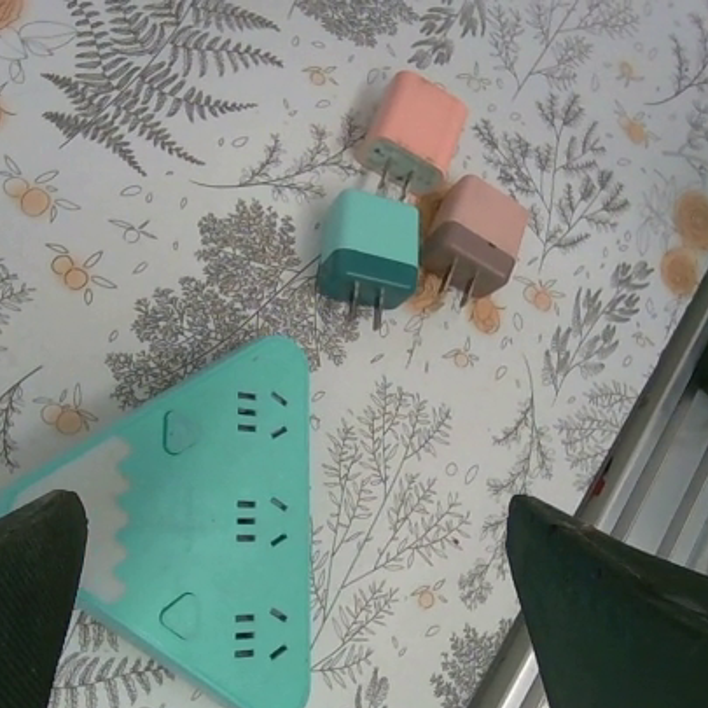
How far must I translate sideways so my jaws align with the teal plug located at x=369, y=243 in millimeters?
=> Should be 33 mm to the right.
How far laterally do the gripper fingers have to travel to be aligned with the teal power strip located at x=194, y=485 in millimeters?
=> 36 mm to the left.
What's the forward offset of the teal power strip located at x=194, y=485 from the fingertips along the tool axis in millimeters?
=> Around 61 mm to go.
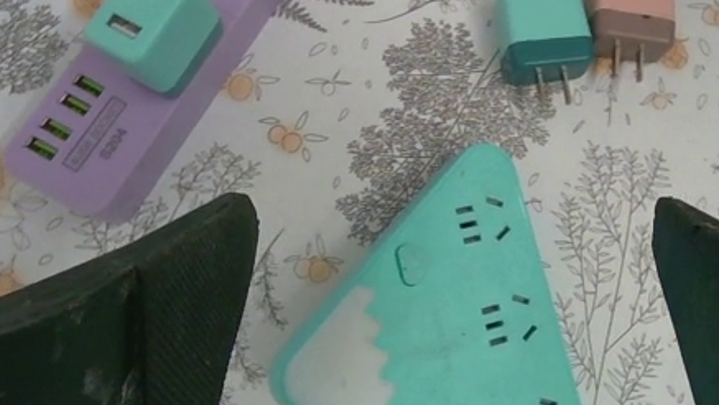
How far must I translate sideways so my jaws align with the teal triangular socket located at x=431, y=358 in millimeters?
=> Should be 7 mm to the left.
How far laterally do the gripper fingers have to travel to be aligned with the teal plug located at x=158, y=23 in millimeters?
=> 107 mm to the left.
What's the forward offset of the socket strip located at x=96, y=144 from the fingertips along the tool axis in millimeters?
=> Around 82 mm to go.
